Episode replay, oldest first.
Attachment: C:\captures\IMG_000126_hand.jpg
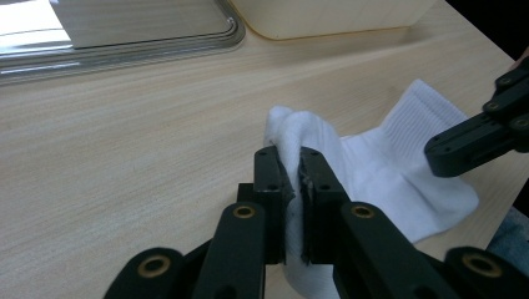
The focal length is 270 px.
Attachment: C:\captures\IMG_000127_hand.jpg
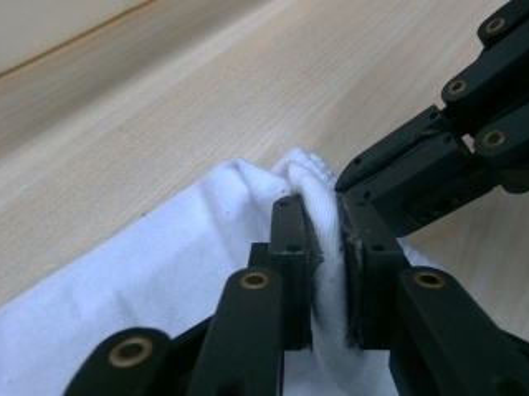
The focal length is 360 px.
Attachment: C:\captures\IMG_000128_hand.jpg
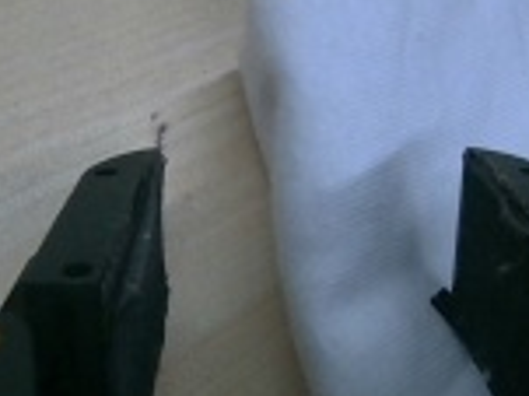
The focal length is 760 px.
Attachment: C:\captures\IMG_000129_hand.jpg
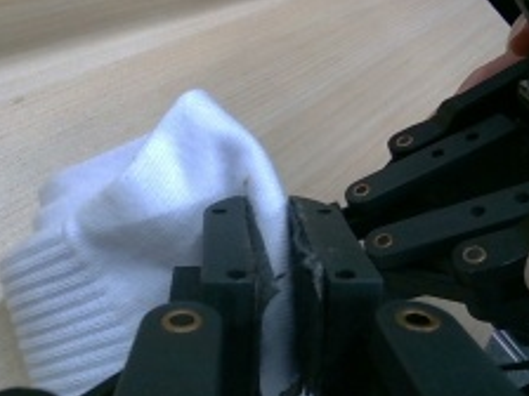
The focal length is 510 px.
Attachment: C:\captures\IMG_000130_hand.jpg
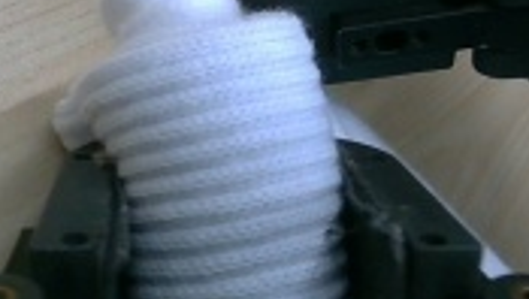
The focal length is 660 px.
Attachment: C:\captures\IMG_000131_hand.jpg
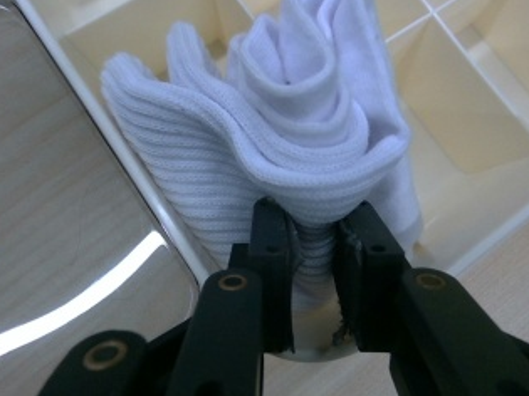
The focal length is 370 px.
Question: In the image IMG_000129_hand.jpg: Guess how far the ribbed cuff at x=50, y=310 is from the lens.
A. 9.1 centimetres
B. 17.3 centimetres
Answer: A. 9.1 centimetres

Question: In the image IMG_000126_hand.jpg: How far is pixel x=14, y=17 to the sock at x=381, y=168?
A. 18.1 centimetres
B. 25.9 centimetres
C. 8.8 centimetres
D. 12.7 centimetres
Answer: B. 25.9 centimetres

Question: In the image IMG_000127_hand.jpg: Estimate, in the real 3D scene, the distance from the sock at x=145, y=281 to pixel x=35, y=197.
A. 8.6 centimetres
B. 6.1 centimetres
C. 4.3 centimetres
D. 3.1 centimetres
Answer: B. 6.1 centimetres

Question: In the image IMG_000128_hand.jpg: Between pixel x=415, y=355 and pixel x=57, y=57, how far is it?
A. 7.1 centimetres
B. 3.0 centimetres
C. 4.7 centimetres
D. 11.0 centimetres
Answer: A. 7.1 centimetres

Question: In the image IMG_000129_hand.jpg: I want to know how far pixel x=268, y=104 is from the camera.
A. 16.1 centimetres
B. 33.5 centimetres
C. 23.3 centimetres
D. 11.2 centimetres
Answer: C. 23.3 centimetres

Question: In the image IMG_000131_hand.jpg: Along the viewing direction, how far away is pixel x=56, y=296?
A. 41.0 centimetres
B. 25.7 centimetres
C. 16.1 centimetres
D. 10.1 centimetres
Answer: C. 16.1 centimetres

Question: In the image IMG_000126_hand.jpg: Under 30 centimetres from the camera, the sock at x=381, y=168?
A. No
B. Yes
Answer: B. Yes

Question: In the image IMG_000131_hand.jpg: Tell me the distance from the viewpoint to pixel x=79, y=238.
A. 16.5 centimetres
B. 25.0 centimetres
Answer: A. 16.5 centimetres

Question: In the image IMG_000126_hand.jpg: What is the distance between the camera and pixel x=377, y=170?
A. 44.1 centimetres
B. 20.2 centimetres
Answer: B. 20.2 centimetres

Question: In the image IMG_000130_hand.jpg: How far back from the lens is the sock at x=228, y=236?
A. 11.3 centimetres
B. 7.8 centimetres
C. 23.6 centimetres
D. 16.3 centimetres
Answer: B. 7.8 centimetres

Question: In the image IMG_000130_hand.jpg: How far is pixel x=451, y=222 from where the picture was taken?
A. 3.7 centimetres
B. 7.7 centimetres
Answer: B. 7.7 centimetres

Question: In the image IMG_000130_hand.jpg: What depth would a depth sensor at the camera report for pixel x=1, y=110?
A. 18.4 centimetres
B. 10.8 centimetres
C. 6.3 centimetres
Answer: B. 10.8 centimetres

